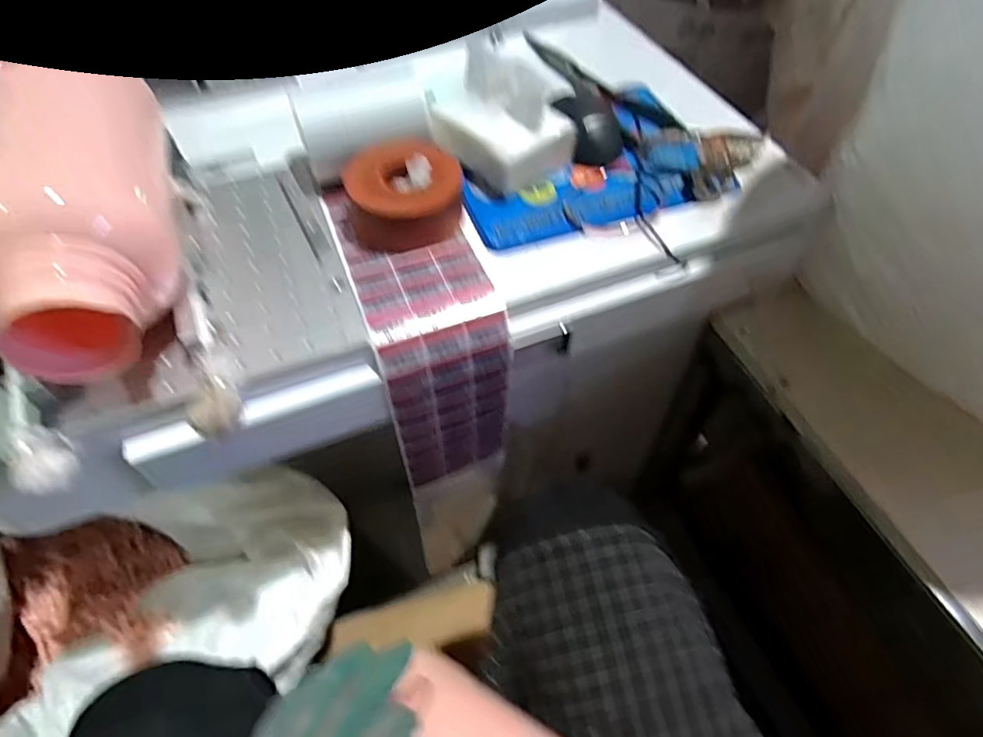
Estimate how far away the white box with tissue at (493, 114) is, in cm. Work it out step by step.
Edges: (465, 47), (574, 153)
Physical size ≈ 14.1 cm
Size in the image = √((574 − 465)² + (153 − 47)²) = 152 px
Focal length ≈ 580 px
Distance = focal length × physical size ÷ size in the image = 580 × 14.1 ÷ 152 = 53.8 cm
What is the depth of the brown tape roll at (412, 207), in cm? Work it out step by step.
Edges: (343, 187), (462, 187)
Physical size ≈ 10.3 cm
Size in the image = 462 − 343 = 119 px
Distance = focal length × physical size ÷ size in the image = 580 × 10.3 ÷ 119 = 50.2 cm
